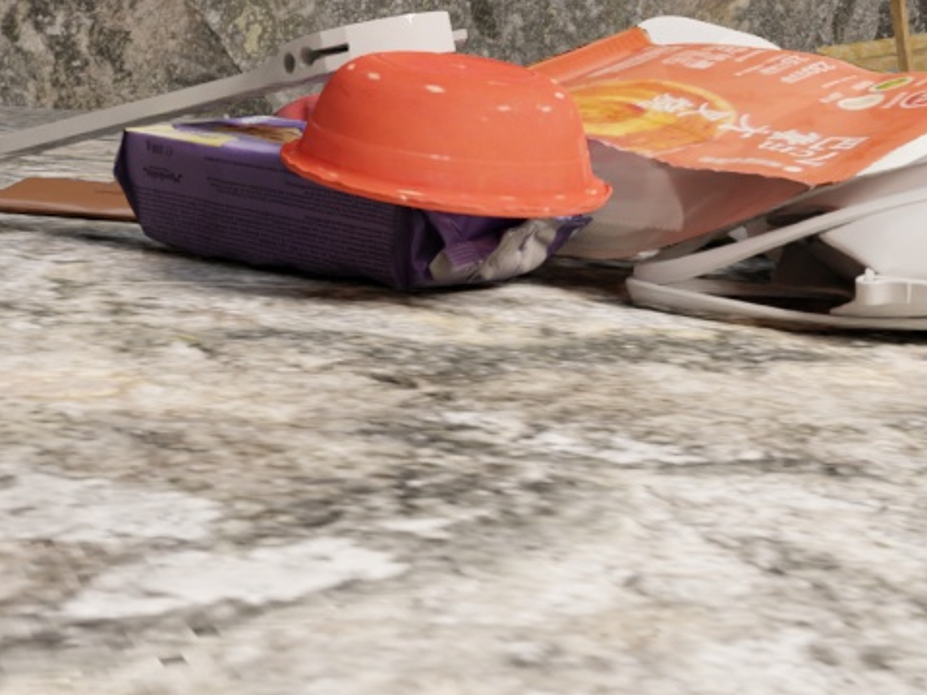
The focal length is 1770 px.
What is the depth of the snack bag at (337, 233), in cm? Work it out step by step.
Edges: (114, 164), (569, 236)
True size ≈ 20.2 cm
Size in pixels = √((569 − 114)² + (236 − 164)²) = 461 px
Depth = focal length × true size ÷ size in pixels = 1770 × 20.2 ÷ 461 = 77.6 cm
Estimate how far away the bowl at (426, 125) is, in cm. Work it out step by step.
Edges: (281, 150), (609, 190)
True size ≈ 12.9 cm
Size in pixels = √((609 − 281)² + (190 − 150)²) = 330 px
Depth = focal length × true size ÷ size in pixels = 1770 × 12.9 ÷ 330 = 69.2 cm
